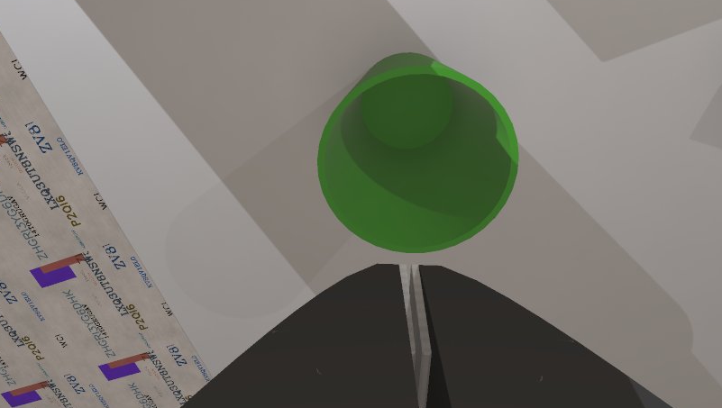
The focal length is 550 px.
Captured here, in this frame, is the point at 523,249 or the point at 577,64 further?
the point at 523,249

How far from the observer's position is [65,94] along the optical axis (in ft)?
1.044

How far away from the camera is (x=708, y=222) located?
34.1 cm

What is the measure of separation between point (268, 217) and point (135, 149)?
0.090m

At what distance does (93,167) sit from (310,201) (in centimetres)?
13.6

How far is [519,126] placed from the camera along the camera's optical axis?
31.8cm

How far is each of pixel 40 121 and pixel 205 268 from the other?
0.868 meters

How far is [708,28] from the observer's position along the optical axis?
292 millimetres

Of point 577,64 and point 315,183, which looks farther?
point 315,183

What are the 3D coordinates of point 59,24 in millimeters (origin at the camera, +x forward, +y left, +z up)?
(301, 167, 99)

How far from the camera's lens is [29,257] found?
1.176 metres

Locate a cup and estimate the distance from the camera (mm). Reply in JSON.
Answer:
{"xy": [417, 156], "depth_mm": 312}

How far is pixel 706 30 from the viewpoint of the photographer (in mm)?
293

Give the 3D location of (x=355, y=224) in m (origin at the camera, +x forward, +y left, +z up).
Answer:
(0.240, 0.002, -0.009)

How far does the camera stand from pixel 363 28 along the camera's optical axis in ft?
0.976

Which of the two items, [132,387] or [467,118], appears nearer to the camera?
[467,118]

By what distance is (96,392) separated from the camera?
1.338m

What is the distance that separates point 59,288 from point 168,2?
1114 millimetres
